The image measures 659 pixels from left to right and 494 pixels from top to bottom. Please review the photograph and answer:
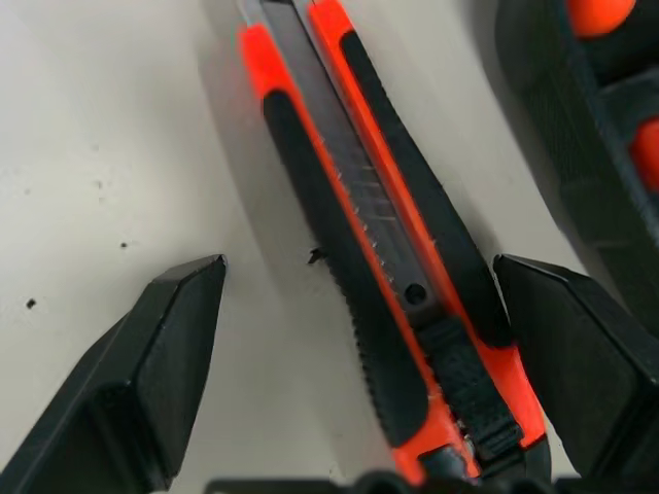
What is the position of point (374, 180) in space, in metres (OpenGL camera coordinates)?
(0.011, 0.016, -0.098)

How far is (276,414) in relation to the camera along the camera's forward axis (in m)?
0.097

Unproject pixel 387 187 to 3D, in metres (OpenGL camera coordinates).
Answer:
(0.014, 0.015, -0.098)

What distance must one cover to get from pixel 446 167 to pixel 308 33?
5.0 centimetres

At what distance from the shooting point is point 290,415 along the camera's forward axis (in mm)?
98

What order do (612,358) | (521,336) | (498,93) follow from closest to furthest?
1. (612,358)
2. (521,336)
3. (498,93)

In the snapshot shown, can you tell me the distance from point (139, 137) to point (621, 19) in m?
0.122

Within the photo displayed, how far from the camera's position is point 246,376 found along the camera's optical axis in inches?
3.82

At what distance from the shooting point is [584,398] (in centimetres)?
6.8

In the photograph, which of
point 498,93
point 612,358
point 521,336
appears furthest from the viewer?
point 498,93

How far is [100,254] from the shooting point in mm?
97

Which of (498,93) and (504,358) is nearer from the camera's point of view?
(504,358)

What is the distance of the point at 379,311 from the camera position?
0.295ft

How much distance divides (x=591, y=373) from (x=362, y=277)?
4.6 centimetres

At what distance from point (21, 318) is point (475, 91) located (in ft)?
0.429

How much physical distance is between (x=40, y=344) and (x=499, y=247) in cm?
11.8

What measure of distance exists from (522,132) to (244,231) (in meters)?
0.083

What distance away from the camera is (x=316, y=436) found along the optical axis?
3.87 inches

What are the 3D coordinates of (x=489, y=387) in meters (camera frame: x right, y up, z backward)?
(0.034, -0.030, -0.087)

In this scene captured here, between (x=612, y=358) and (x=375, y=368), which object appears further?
(x=375, y=368)

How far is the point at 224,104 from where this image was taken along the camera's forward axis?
105mm

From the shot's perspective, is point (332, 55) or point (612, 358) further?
point (332, 55)

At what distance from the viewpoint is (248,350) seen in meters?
0.098
